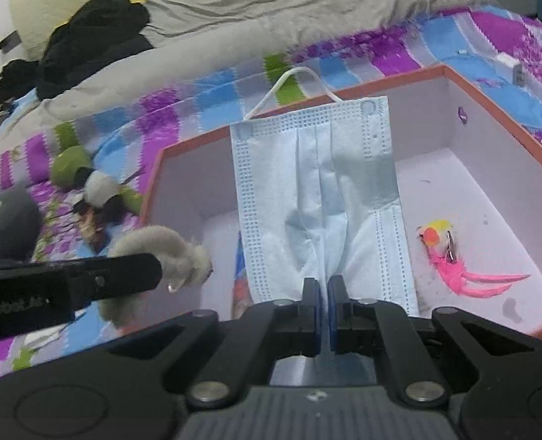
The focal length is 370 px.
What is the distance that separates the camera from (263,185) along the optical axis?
0.659 ft

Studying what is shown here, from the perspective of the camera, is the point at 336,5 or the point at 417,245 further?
the point at 336,5

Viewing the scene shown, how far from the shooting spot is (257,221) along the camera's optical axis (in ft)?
0.645

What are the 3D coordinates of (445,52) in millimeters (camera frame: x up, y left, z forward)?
(313, -317, 574)

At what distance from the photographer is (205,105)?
0.654 m

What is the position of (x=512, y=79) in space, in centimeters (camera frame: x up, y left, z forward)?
(22.2, -37.7, 45.8)

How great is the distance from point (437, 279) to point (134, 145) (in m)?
0.577

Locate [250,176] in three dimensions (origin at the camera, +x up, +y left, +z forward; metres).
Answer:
(0.025, 0.012, 0.205)

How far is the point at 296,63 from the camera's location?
2.120 ft

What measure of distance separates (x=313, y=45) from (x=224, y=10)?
42.5cm

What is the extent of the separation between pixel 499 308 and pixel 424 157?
21.9cm

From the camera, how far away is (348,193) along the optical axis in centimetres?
18.9

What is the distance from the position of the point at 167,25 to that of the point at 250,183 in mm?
989

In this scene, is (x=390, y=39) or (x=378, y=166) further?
(x=390, y=39)

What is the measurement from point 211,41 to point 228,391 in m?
0.754

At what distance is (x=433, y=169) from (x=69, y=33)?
1172 mm

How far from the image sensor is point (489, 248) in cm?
30.8

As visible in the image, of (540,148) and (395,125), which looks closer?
(540,148)

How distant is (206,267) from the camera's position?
0.727ft

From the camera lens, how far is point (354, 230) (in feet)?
0.605

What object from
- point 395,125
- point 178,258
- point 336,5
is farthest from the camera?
point 336,5

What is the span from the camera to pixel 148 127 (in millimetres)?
667

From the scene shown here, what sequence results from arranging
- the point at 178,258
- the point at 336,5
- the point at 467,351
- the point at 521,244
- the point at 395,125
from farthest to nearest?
the point at 336,5
the point at 395,125
the point at 521,244
the point at 178,258
the point at 467,351
